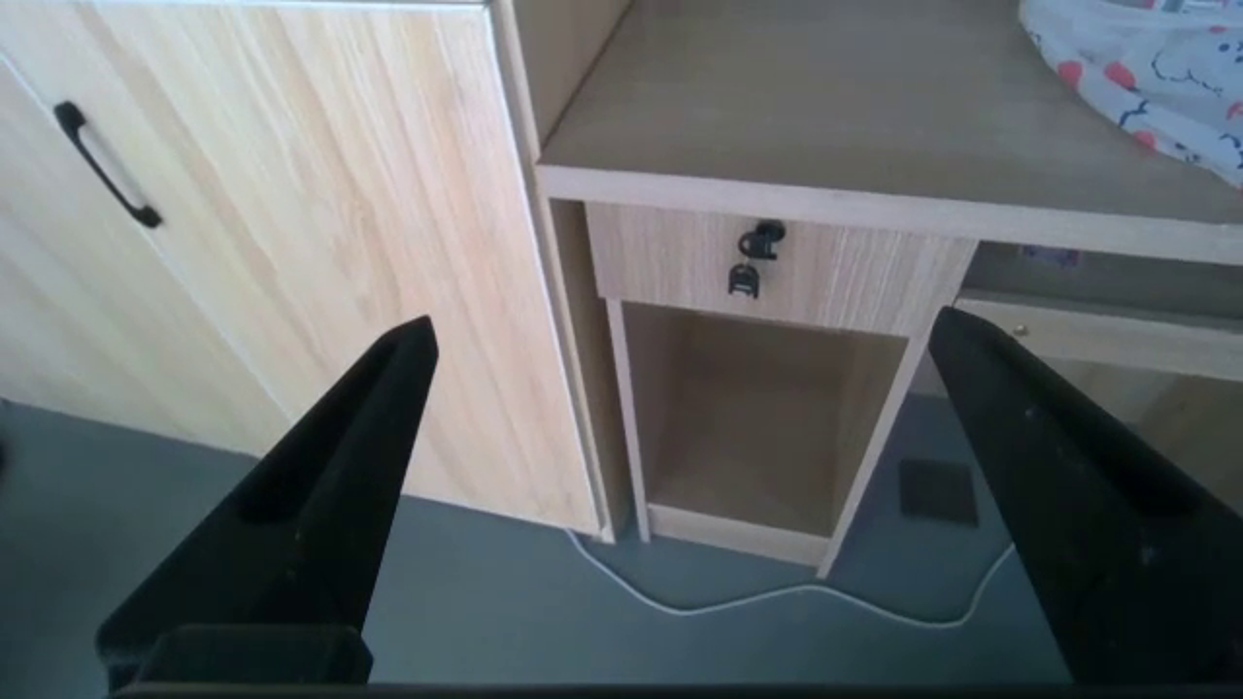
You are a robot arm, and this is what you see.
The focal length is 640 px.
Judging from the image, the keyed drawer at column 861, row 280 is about 0.274 meters long.
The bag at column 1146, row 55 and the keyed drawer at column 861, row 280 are 0.218 meters apart.
